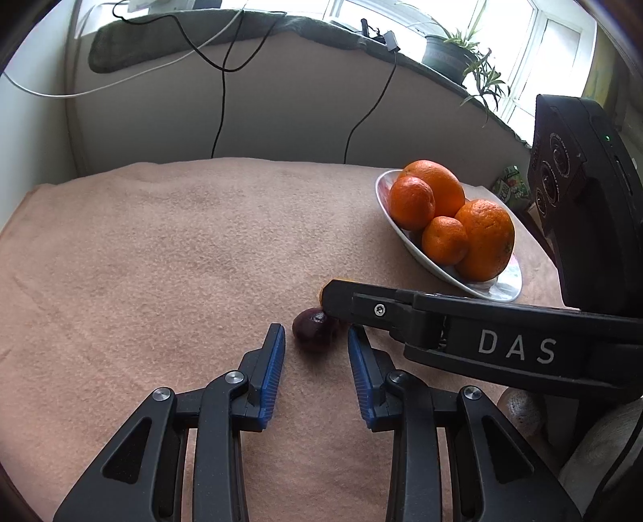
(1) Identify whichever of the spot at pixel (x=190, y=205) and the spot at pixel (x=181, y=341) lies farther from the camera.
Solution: Out of the spot at pixel (x=190, y=205) and the spot at pixel (x=181, y=341), the one further from the camera is the spot at pixel (x=190, y=205).
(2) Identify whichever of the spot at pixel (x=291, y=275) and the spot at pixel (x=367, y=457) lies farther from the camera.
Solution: Out of the spot at pixel (x=291, y=275) and the spot at pixel (x=367, y=457), the one further from the camera is the spot at pixel (x=291, y=275).
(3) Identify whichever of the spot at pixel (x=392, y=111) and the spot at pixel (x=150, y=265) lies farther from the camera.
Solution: Out of the spot at pixel (x=392, y=111) and the spot at pixel (x=150, y=265), the one further from the camera is the spot at pixel (x=392, y=111).
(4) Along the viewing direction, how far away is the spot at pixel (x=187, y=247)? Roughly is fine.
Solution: The spot at pixel (x=187, y=247) lies at roughly 0.15 m from the camera.
